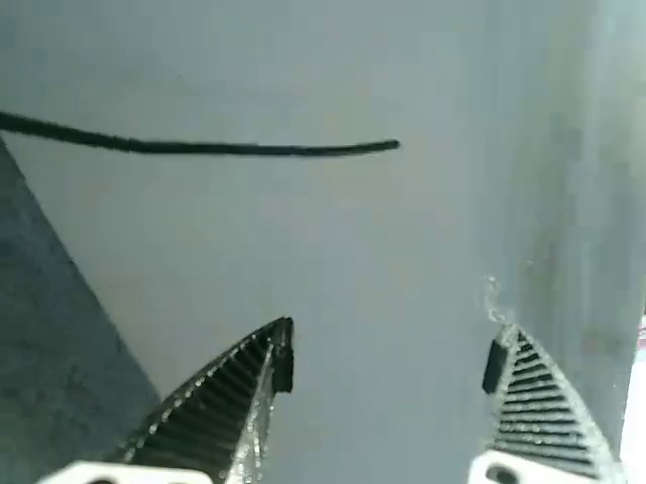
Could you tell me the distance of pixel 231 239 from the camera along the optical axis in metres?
0.225

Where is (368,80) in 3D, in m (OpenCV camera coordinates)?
(0.015, -0.069, 0.195)

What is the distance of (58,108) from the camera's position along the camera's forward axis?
181 mm

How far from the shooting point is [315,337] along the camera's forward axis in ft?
0.880

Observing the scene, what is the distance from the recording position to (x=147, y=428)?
84 mm

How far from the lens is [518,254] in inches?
10.07

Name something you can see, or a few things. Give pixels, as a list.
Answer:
- thin black cable (202,147)

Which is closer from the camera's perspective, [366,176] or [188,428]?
[188,428]

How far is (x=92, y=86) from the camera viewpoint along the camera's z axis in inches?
7.02

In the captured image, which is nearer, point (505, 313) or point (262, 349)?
point (262, 349)

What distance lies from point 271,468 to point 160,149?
24.4 cm

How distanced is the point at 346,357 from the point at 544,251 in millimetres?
131

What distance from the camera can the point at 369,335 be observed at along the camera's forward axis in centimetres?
27.4

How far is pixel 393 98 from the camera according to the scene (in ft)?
0.657

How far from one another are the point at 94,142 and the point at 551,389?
188 mm

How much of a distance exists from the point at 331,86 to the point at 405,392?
0.209 metres

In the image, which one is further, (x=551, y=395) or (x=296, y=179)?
(x=296, y=179)

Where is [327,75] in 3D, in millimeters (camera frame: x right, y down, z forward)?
(-3, -70, 191)
